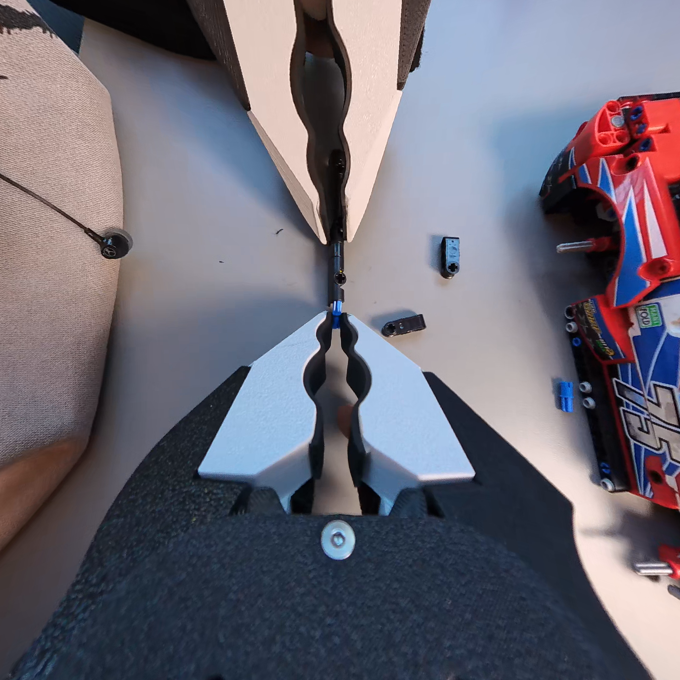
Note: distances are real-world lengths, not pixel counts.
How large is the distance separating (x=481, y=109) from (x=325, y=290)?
152mm

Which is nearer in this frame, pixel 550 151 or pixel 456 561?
pixel 456 561

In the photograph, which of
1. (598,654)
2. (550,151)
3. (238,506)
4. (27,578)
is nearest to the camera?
(598,654)

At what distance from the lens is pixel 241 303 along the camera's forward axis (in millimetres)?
162

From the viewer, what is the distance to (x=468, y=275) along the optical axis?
0.163 metres

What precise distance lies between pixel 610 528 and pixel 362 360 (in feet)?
0.525

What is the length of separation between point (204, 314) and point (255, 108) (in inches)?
3.98

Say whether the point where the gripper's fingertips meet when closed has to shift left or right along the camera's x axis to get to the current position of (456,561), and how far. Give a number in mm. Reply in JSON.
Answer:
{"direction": "right", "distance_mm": 19}

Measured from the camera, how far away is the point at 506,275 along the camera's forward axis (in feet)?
0.534

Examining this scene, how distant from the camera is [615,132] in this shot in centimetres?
13.1

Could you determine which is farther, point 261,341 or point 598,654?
point 261,341

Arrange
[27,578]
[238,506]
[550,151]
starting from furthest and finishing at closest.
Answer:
[550,151] > [27,578] > [238,506]

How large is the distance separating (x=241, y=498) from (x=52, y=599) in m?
0.173

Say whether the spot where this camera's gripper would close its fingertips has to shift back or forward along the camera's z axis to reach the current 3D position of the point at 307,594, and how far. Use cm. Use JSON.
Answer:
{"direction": "back", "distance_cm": 10.9}

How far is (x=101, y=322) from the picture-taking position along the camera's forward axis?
5.93 inches

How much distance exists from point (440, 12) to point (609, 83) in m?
0.117

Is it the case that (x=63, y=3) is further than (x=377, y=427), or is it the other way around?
(x=63, y=3)

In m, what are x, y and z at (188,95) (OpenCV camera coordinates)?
(-0.097, -0.156, 0.182)

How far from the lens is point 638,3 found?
0.616 ft

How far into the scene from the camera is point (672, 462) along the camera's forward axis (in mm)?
120

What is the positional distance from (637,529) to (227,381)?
0.683 ft

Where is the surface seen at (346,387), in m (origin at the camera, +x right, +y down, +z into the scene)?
(0.004, 0.026, 0.155)

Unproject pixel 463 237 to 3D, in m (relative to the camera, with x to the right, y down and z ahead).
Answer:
(0.072, -0.060, 0.167)

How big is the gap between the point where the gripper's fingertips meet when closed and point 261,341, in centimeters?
4.7

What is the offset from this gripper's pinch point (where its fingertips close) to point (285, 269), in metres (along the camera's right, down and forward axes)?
(-0.031, -0.026, 0.012)

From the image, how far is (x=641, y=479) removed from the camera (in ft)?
0.437

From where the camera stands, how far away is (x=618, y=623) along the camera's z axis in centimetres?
13.6
